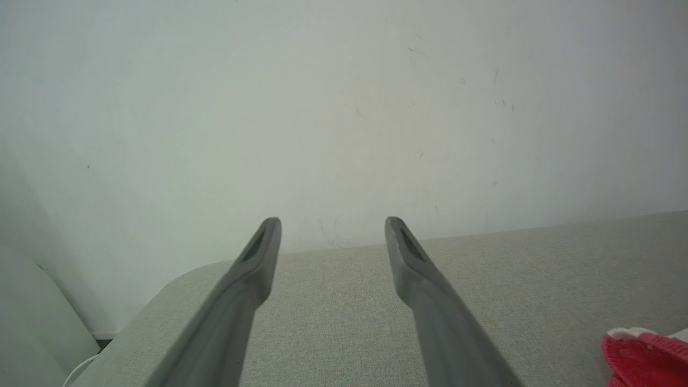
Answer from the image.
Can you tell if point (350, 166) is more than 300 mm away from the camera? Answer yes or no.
yes
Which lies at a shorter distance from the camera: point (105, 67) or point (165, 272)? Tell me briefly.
Point (105, 67), by the look of it.
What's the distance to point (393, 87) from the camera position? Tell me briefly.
Depth: 480 mm.
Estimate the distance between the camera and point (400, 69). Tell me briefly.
Approximately 467 mm.
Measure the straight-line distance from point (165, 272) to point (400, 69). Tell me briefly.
Close to 733 mm.
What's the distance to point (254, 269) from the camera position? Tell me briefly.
About 76 mm.
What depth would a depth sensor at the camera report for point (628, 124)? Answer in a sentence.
That's 492 mm.
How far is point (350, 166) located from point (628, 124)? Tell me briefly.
About 559 mm, straight-line.
